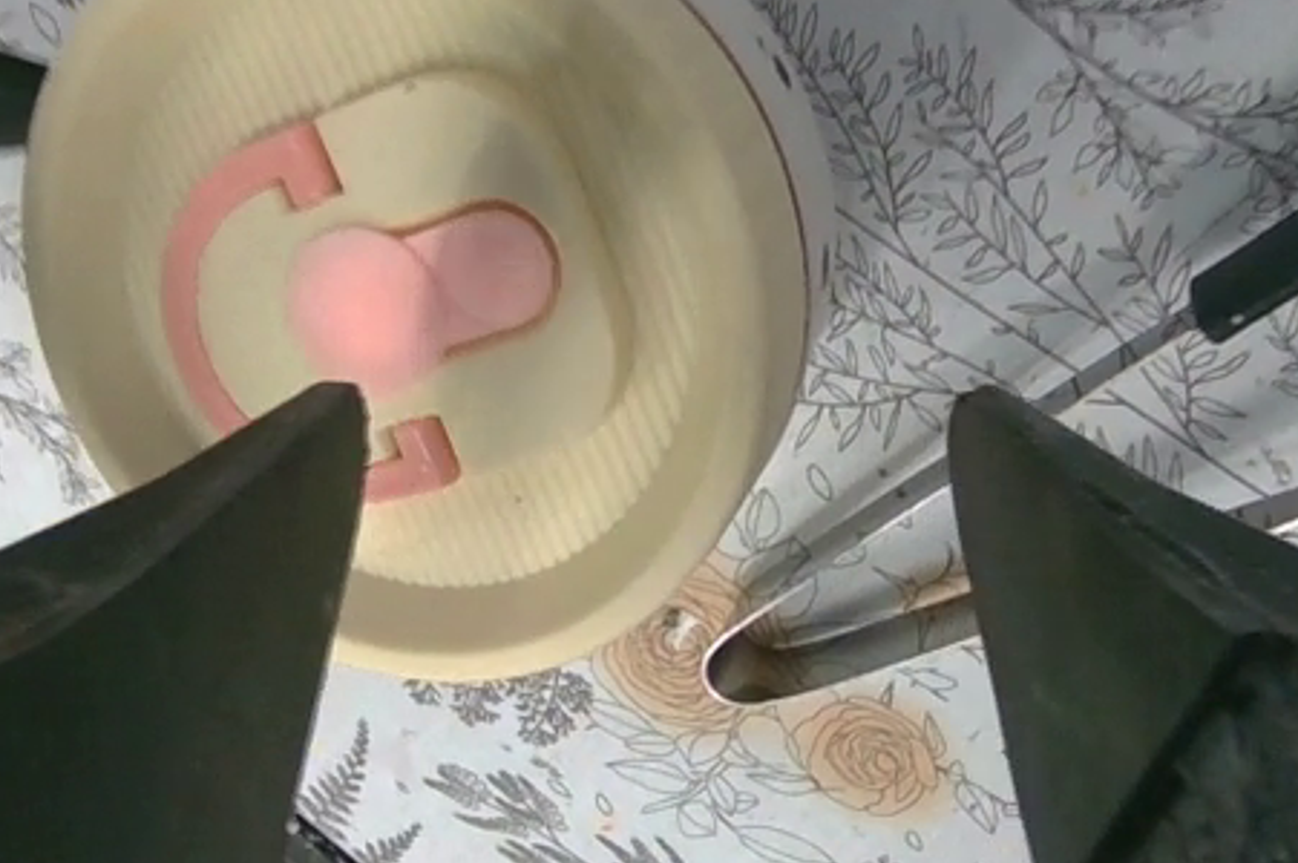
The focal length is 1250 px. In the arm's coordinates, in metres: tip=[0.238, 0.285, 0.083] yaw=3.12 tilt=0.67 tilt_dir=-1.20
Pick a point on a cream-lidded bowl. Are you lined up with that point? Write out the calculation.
Cream-lidded bowl: pixel (424, 171)
Going straight down, the gripper lands at: (681, 377)
Gap right in the image: about -0.035 m
Gap up in the image: about 0.025 m
Image right, in the arm's axes = (cos(yaw), sin(yaw)) = (cos(3.12), sin(3.12)) = (-1.000, 0.022)
Image up, in the arm's axes = (-sin(yaw), cos(yaw)) = (-0.022, -1.000)
Move = gap right * image right + gap up * image up = -0.035 * (-1.000, 0.022) + 0.025 * (-0.022, -1.000) = (0.034, -0.026) m
Goal = tip + move = (0.238, 0.285) + (0.034, -0.026) = (0.272, 0.259) m
Distance to move = sqrt(0.034^2 + (-0.026)^2) = 0.043 m
Lined up (within 0.02 m)? 0.043 >= 0.02, so no
